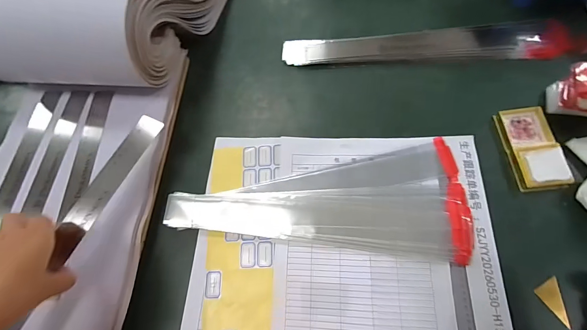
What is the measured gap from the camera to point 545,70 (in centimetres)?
43.9

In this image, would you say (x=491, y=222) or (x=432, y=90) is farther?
(x=432, y=90)

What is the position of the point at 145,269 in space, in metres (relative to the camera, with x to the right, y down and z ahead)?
(-0.191, 0.135, 0.407)

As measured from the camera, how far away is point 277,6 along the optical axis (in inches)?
21.19

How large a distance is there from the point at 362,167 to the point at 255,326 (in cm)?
23.5

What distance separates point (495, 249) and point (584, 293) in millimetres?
90

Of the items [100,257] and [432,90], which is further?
[432,90]

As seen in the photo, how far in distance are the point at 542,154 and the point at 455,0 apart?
27.6 centimetres

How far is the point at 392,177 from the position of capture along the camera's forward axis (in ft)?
1.350

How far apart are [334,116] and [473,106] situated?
19.1 centimetres

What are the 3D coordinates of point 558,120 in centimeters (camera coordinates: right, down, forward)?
(34.8, -5.8, 41.3)

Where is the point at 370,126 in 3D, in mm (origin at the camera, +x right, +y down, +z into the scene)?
(109, -54, 445)

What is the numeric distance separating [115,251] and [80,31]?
0.358 metres

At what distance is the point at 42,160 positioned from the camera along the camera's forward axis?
17.90 inches

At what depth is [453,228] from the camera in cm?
37.6

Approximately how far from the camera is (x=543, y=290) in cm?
34.8

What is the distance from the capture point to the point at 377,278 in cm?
37.0

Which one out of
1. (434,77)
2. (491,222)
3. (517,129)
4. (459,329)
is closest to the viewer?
(459,329)

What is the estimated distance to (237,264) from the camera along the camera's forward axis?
39.7 cm

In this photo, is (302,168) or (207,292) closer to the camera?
(207,292)

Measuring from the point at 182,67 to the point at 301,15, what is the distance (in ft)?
0.698

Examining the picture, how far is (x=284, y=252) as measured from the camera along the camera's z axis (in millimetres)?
395

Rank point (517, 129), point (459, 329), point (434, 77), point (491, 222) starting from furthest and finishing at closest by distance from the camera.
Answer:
point (434, 77) → point (517, 129) → point (491, 222) → point (459, 329)
